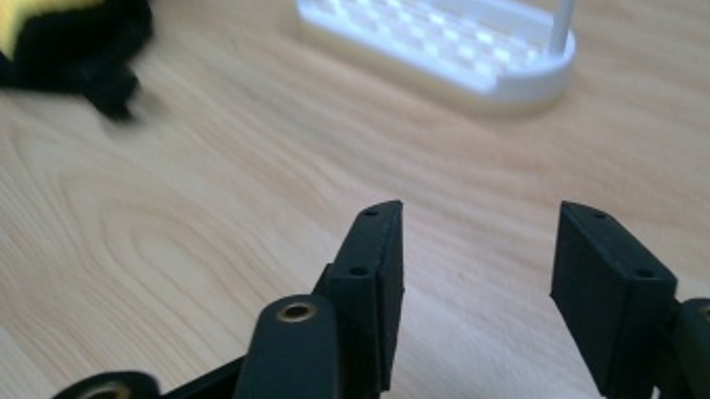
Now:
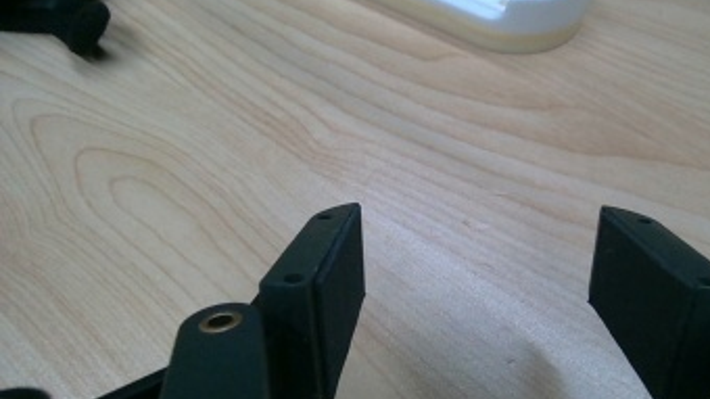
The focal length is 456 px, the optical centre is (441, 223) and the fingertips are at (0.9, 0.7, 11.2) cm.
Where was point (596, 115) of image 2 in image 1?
[578, 177]
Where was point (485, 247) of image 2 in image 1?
[478, 298]
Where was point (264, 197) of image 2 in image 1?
[275, 250]
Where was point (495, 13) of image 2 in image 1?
[488, 84]
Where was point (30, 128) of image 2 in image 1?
[59, 183]
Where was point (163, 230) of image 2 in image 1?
[182, 281]
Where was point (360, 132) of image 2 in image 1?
[364, 191]
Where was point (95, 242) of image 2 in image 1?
[118, 292]
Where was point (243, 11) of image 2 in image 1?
[259, 79]
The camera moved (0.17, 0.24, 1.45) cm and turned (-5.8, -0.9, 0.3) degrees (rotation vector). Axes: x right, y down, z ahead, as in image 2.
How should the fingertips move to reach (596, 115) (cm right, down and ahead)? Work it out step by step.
In image 1: (578, 177)
Lens distortion: small
Corrected for the turn = (578, 177) rotated by (5.8, 0.9, -0.3) degrees = (588, 129)
Disparity in y = 129 - 115 = 14 px
Pixels from centre = 129 - 223 = -94 px
Depth = (focal length * move down - pixels from centre * move ahead) / disparity = (456 * 0.24 - (-94) * 1.45) / 14 = (109.44 - (-136.3)) / 14 = 245.74 / 14 = 17.6 cm
Right of the camera = (x - centre x) * depth / focal length = (596 - 441) * 17.6 / 456 = 6.0 cm
Down from the camera = (y - centre y) * depth / focal length = (115 - 223) * 17.6 / 456 = -4.2 cm
Offset = (right, down, depth) - fingertips = (6.0, -4.2, 17.6) - (0.9, 0.7, 11.2) = (5.1, -4.9, 6.4) cm
Would the fingertips close on that exact spot? no
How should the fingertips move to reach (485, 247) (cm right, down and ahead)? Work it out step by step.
In image 1: (478, 298)
Lens distortion: small
Corrected for the turn = (478, 298) rotated by (5.8, 0.9, -0.3) degrees = (485, 251)
Disparity in y = 251 - 247 = 4 px, too small to triangulate
Depth by eye ~ 14.2 cm
Right of the camera = (x - centre x) * depth / focal length = (485 - 441) * 14.2 / 456 = 1.4 cm
Down from the camera = (y - centre y) * depth / focal length = (247 - 223) * 14.2 / 456 = 0.7 cm
Offset = (right, down, depth) - fingertips = (1.4, 0.7, 14.2) - (0.9, 0.7, 11.2) = (0.5, 0.0, 3.0) cm
Would the fingertips close on that exact spot? no
